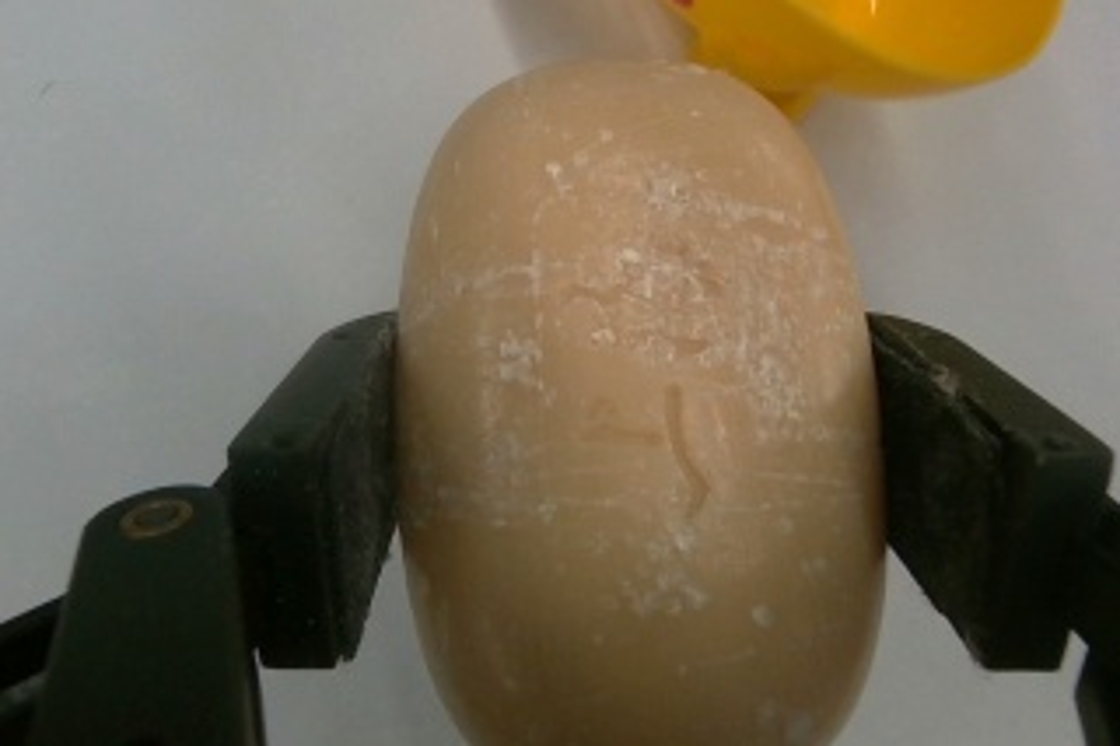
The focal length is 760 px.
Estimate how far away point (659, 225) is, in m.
0.076
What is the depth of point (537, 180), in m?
0.078
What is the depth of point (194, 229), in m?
0.158
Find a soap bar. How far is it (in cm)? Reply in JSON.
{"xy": [638, 425], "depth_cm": 7.0}
